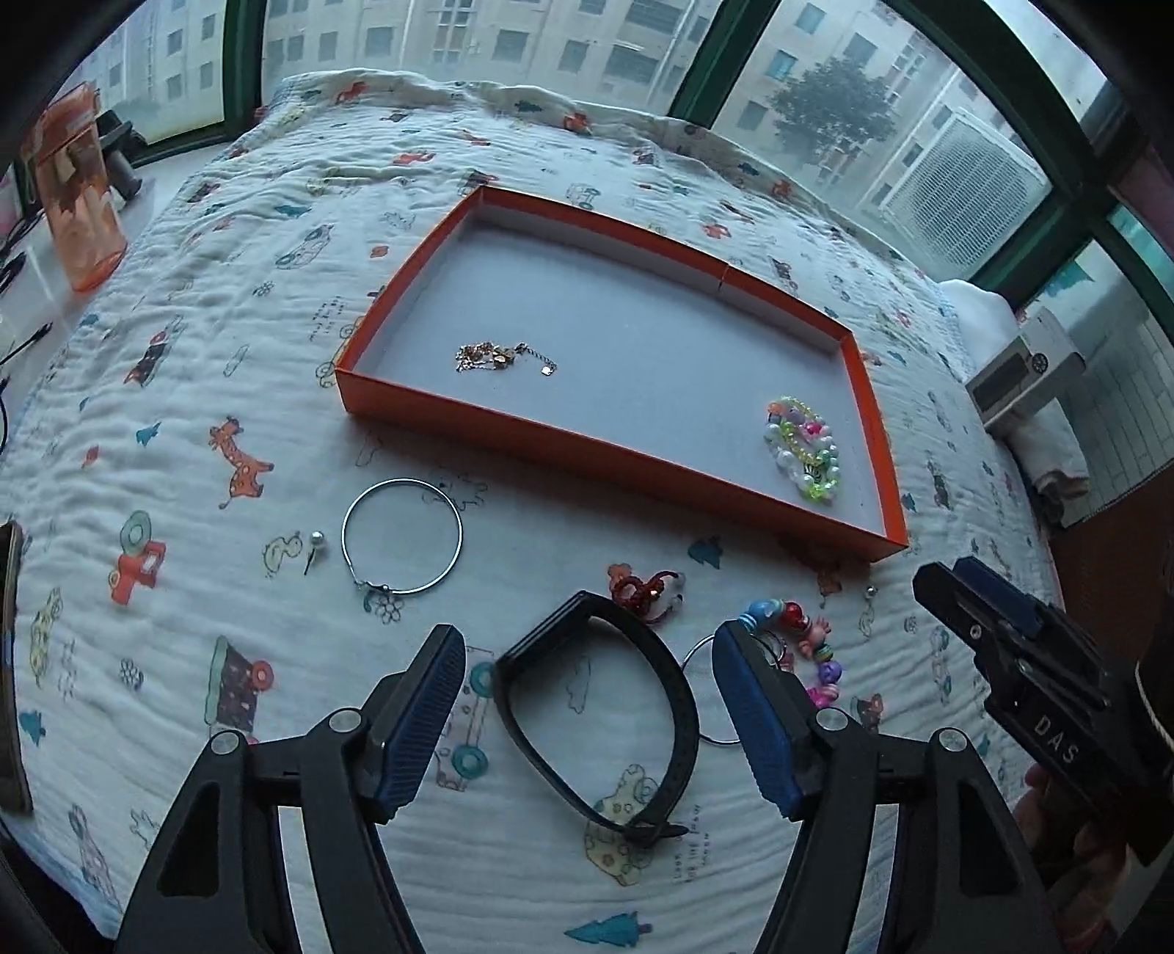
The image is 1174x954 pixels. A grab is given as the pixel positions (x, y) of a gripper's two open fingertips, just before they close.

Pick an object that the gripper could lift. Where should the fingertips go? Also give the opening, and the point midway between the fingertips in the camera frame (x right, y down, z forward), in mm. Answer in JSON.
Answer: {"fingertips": [[474, 693], [701, 702]], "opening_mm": 90, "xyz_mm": [3, 72, 158]}

